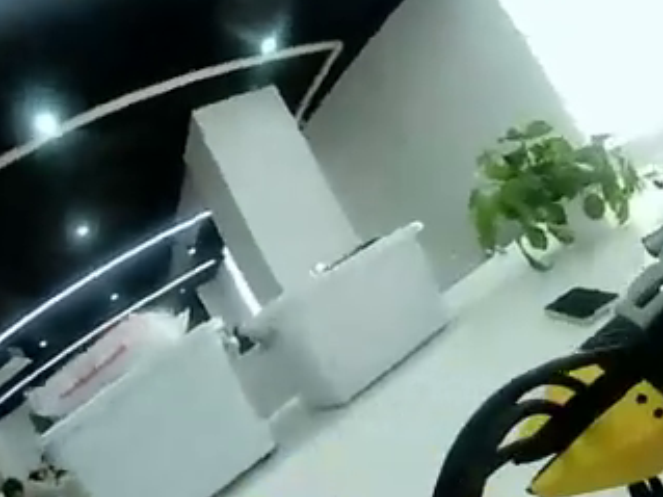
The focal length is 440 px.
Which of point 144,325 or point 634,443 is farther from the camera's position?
point 144,325

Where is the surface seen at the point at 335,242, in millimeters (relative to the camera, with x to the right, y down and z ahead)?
(30, -46, 3262)

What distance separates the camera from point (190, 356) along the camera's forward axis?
73.8 centimetres

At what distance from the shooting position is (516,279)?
1.013 m

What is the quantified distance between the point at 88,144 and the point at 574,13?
3559 mm

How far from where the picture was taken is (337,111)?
13.968 ft

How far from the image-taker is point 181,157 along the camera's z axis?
4181 millimetres

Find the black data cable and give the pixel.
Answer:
(476, 454)

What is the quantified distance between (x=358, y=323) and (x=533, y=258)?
43.6 centimetres

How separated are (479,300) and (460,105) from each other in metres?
2.394

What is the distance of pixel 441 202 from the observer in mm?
3557

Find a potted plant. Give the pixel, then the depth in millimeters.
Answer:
(543, 190), 883 millimeters

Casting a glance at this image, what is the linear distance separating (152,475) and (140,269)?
17.913ft

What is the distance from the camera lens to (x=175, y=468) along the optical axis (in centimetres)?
68.6

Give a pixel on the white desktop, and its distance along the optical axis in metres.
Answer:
[366,471], 0.497 metres

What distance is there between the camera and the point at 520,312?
74.4cm

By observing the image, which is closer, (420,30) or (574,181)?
(574,181)

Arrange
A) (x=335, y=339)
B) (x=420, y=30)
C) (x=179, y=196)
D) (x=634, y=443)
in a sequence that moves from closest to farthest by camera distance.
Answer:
(x=634, y=443), (x=335, y=339), (x=420, y=30), (x=179, y=196)

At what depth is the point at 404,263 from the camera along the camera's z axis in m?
0.922

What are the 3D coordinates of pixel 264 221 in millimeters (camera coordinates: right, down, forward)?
(-476, -196, 3101)
